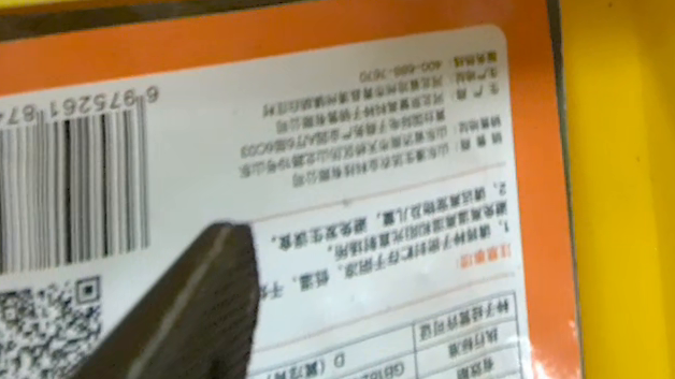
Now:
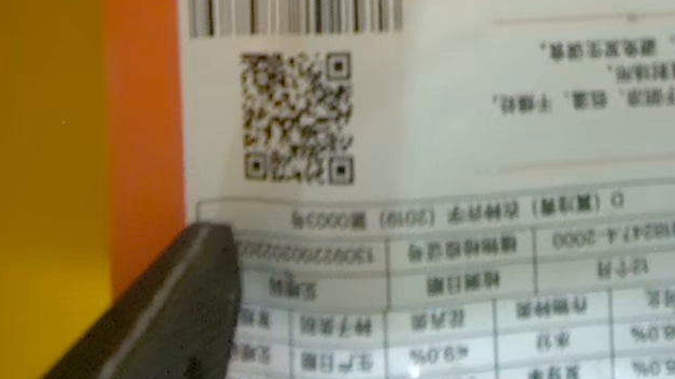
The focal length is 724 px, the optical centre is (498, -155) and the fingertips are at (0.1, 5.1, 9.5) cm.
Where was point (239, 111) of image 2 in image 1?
out of view
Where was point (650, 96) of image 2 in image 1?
[363, 265]
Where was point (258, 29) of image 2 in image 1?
[6, 269]
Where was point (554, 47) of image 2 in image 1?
[283, 239]
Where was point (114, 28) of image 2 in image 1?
out of view
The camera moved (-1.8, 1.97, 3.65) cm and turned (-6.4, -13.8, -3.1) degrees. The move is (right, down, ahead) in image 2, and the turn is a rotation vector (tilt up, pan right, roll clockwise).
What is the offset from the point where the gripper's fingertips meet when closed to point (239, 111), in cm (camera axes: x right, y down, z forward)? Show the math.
Match in image 1: out of view, so can't triangulate
Depth by eye ~ 9.4 cm
Right of the camera ~ -3.4 cm
Down from the camera ~ 3.2 cm
Offset = (right, down, depth) - fingertips = (-3.4, 3.2, 9.4) - (0.1, 5.1, 9.5) = (-3.5, -1.9, -0.1) cm
Is that point where the fingertips would close? maybe
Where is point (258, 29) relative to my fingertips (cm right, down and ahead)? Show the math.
Match in image 1: (6, 269)
Lens distortion: small, but non-square pixels can throw off triangulation
Depth by eye ~ 9.5 cm
Right of the camera ~ -3.1 cm
Down from the camera ~ 2.2 cm
Offset = (right, down, depth) - fingertips = (-3.1, 2.2, 9.5) - (0.1, 5.1, 9.5) = (-3.2, -2.9, 0.0) cm
Is that point where the fingertips would close? no
